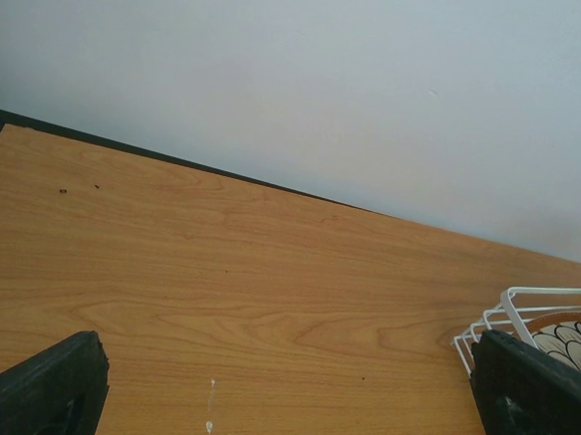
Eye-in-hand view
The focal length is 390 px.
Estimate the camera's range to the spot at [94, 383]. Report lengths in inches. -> The depth is 3.5 in.
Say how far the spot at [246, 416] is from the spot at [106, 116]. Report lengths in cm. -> Looks like 35.1 cm.
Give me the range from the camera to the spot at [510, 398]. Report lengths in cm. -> Close to 8.0 cm.
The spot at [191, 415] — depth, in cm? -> It's 30.5 cm away.
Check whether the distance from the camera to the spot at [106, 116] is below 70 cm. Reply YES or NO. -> YES
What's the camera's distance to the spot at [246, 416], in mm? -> 323 mm or so.
